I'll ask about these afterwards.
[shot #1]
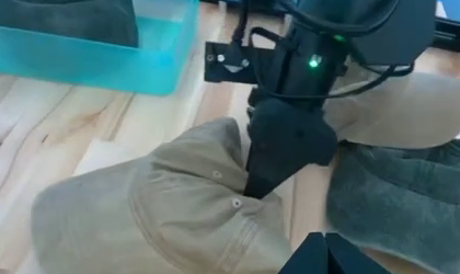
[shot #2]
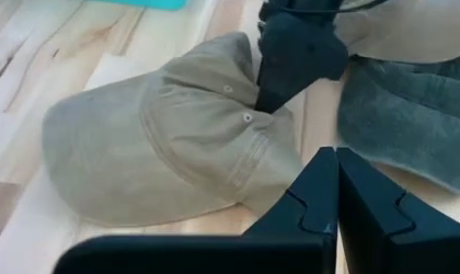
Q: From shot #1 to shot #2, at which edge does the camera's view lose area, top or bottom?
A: top
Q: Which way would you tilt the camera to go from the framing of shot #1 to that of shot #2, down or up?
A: down
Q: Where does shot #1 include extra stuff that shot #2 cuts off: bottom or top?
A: top
